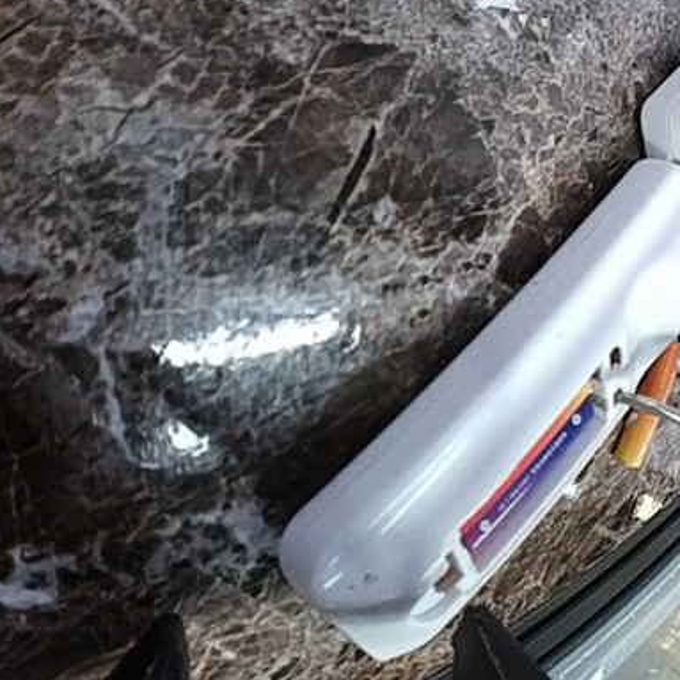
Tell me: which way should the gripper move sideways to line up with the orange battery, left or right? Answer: Right
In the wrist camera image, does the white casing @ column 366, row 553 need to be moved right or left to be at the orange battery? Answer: Right
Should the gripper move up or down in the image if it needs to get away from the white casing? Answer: Down
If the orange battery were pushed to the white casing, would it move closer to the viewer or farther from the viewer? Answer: Closer
